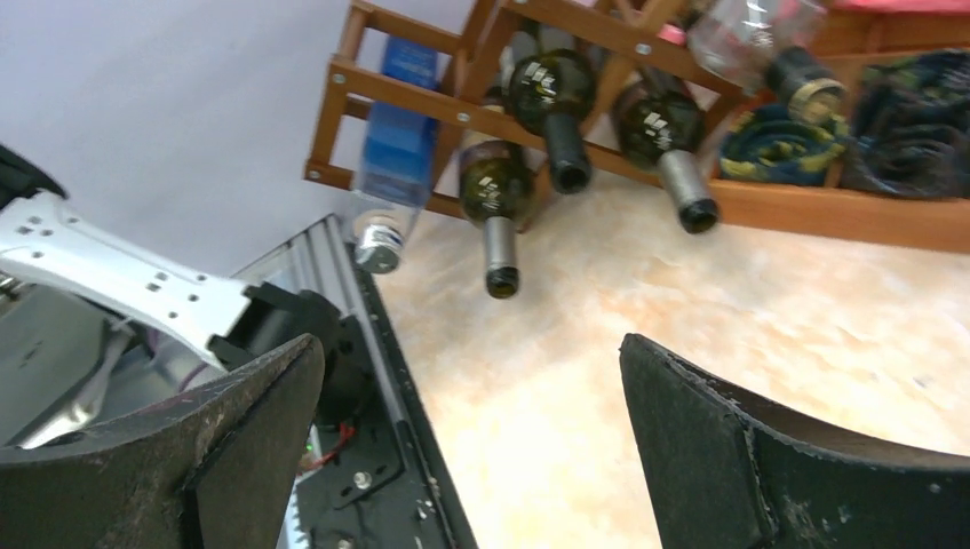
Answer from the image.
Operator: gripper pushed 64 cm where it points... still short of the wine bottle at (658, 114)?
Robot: Nope
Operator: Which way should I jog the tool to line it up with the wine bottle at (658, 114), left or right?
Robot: Right
